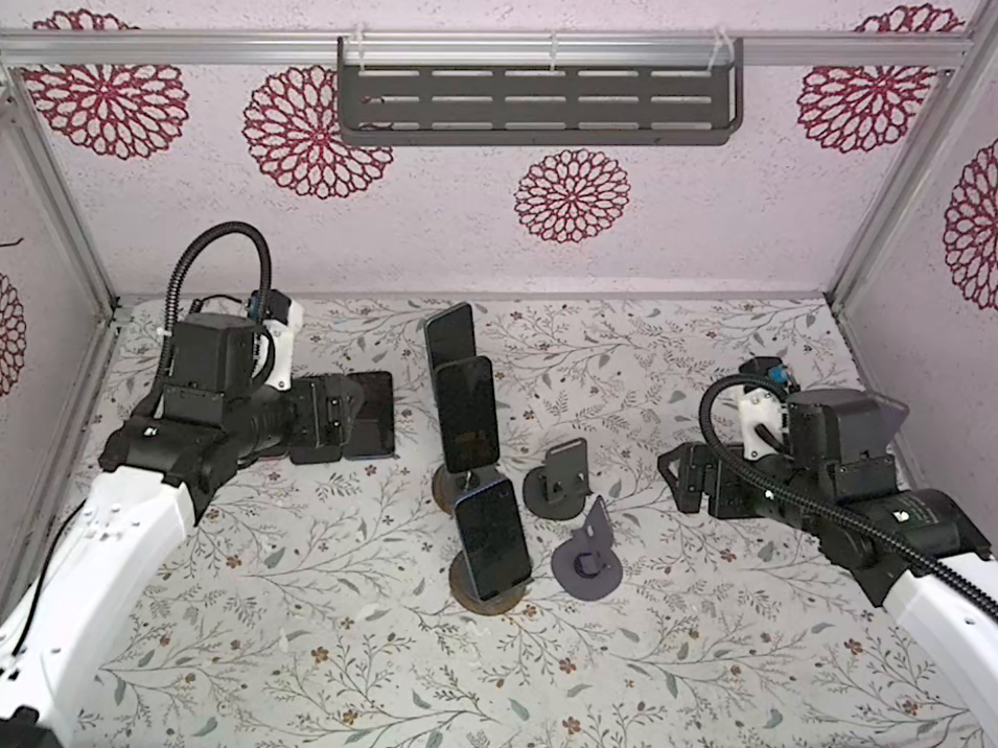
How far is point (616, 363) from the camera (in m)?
1.168
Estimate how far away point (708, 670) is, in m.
0.872
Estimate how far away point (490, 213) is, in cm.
117.4
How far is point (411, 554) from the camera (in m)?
0.961
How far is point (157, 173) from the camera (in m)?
1.100
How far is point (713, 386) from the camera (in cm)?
66.4
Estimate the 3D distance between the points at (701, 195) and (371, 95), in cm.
50.6
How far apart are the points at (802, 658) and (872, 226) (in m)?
0.656
